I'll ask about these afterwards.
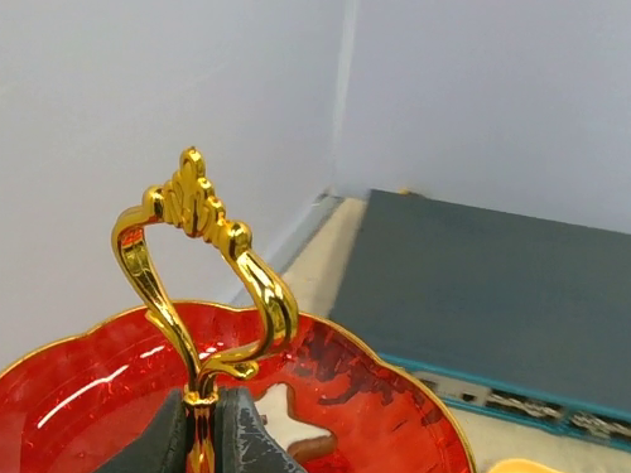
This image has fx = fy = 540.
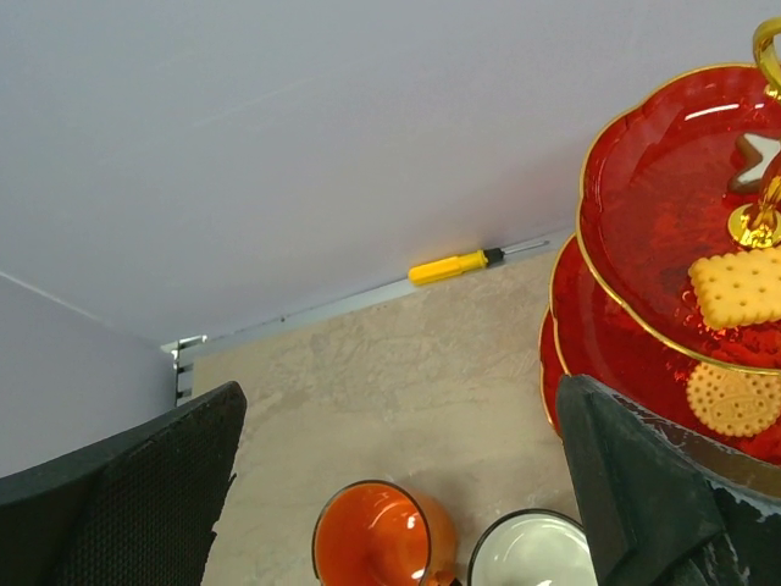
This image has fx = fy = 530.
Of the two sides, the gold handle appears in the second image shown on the right.
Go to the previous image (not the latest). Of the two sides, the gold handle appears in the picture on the left.
